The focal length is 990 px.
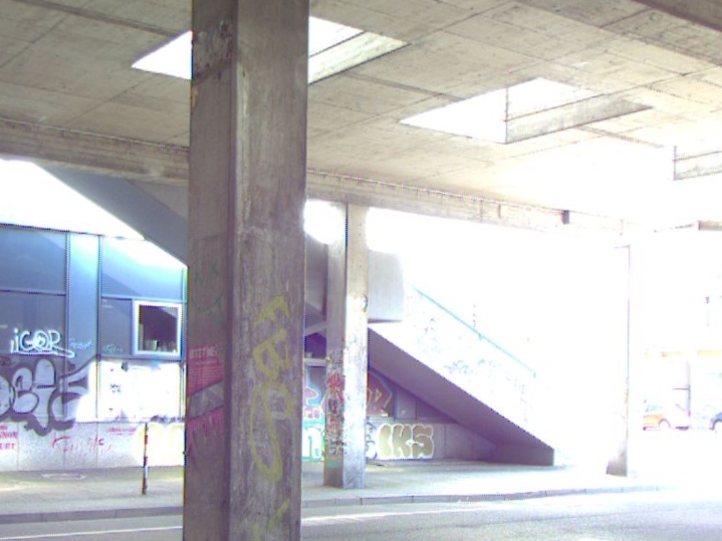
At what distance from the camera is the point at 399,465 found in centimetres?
1838

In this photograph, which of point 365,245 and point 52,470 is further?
point 365,245

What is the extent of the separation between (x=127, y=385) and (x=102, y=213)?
2989 mm

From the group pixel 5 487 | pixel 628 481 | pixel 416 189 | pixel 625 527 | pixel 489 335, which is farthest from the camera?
pixel 489 335

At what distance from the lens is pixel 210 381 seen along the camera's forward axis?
526cm

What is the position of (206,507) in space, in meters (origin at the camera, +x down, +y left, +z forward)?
(1.22, 0.83, 5.19)

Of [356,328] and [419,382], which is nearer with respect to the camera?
[356,328]

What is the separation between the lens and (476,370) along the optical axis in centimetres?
2040

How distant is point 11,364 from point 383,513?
24.5 ft

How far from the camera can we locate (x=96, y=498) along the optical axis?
476 inches

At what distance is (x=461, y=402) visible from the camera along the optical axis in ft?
69.9

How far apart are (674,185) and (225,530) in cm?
1416

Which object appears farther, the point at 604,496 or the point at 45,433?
the point at 45,433

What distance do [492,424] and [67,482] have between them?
10.7 meters

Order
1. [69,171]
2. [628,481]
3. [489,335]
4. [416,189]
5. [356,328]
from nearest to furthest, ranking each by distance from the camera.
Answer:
[69,171]
[356,328]
[416,189]
[628,481]
[489,335]

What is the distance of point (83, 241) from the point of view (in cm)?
1717

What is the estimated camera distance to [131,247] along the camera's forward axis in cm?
1776

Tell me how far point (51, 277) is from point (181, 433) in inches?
479

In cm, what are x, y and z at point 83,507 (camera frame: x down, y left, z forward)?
(284, 346, 1186)

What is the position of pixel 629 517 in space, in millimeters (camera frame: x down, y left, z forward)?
(2882, -3208, 12240)

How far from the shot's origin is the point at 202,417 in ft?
17.3

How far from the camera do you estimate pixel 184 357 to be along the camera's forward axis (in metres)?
5.48

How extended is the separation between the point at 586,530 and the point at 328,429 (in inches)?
236
